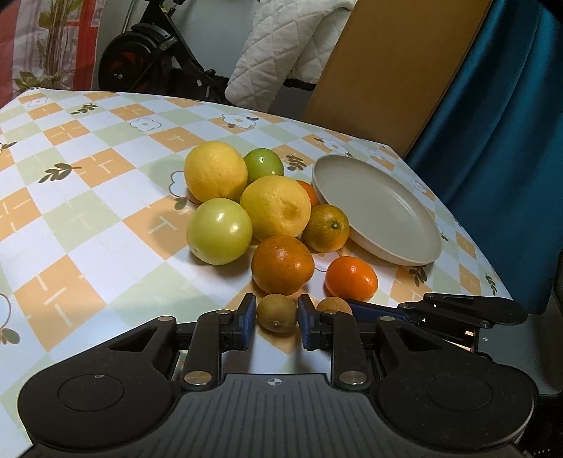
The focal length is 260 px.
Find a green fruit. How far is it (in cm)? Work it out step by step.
Position in the image: (220, 228)
Opposite edges: (195, 255), (243, 208)
Apparent size = √((243 - 195)² + (255 - 208)²) = 67 px
Physical size ≈ 4.6 cm
Distance = focal length × physical size / apparent size = 260 × 4.6 / 67 = 17.9 cm
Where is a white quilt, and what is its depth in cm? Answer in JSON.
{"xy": [292, 38], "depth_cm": 60.8}
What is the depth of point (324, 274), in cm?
22.7
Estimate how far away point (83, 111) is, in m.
0.274
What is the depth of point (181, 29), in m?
0.970
